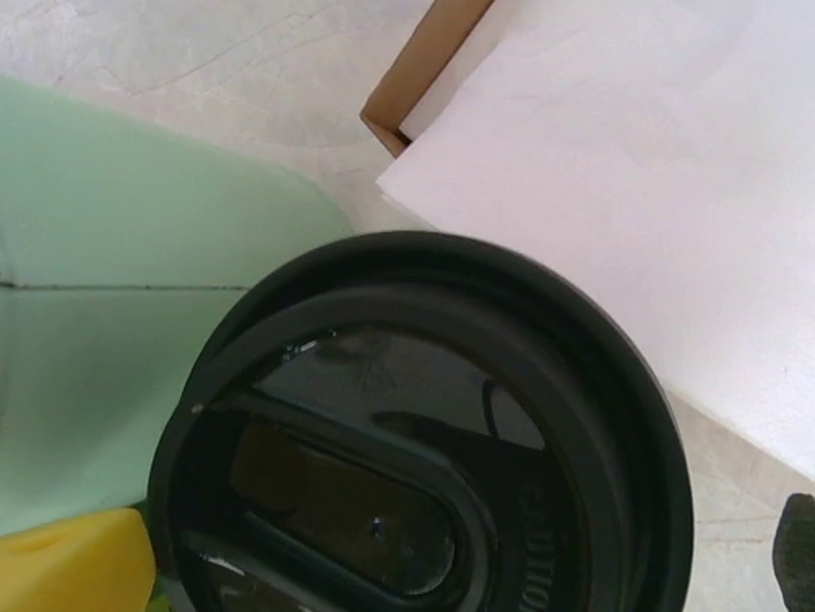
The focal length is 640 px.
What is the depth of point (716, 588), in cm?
19.2
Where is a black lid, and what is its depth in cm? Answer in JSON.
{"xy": [419, 476], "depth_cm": 8.7}
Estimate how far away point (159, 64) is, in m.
0.24
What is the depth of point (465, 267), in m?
0.10
